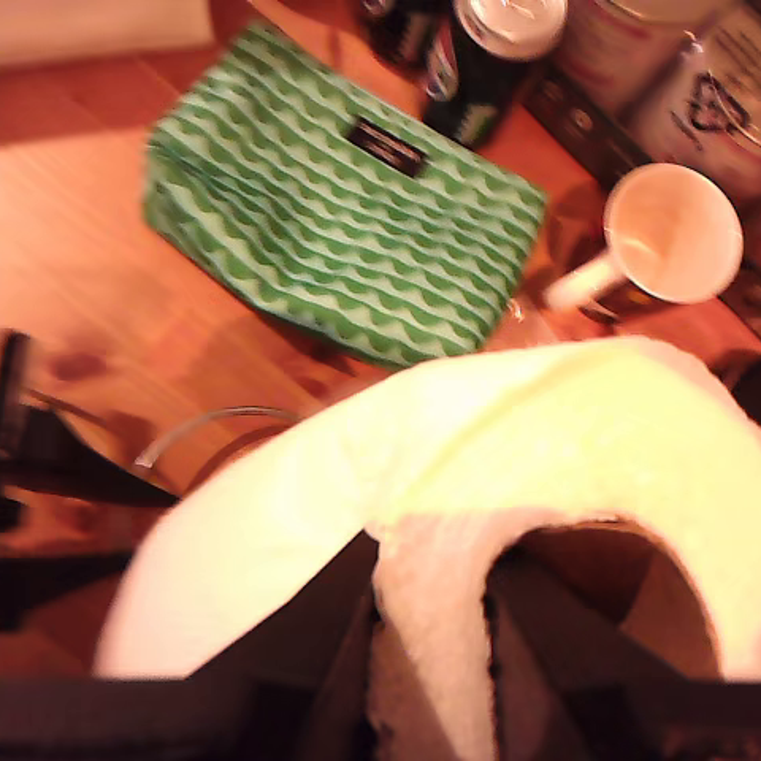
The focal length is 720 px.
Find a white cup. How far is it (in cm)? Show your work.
Pixel: (673, 230)
Opposite edges: (637, 168), (645, 302)
Size in the image = sqrt((645 - 637)**2 + (302 - 168)**2) = 134 px
Physical size ~ 7.8 cm
Depth = focal length * physical size / size in the image = 720 * 7.8 / 134 = 41.9 cm
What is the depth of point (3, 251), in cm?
41.4
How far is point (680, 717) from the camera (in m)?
0.05
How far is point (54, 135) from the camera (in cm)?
43.3
